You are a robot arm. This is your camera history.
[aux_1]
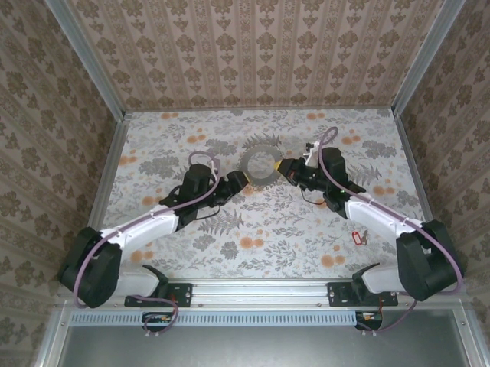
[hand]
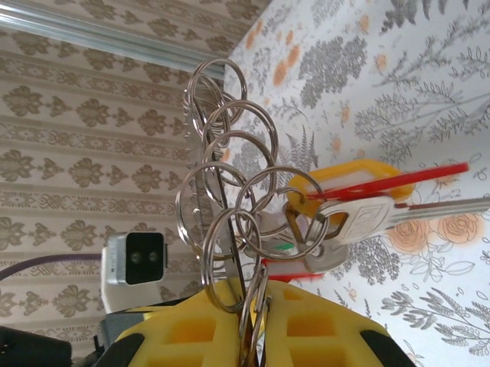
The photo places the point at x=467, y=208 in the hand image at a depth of 8 inches.
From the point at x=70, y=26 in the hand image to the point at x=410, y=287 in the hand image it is 32 inches.
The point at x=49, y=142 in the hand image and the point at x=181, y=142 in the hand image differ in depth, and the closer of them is the point at x=49, y=142 in the hand image.
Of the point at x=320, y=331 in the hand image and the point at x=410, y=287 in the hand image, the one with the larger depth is the point at x=410, y=287 in the hand image.
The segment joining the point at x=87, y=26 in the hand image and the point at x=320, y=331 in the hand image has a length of 32 inches.
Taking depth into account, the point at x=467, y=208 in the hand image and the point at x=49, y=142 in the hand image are 30 inches apart.
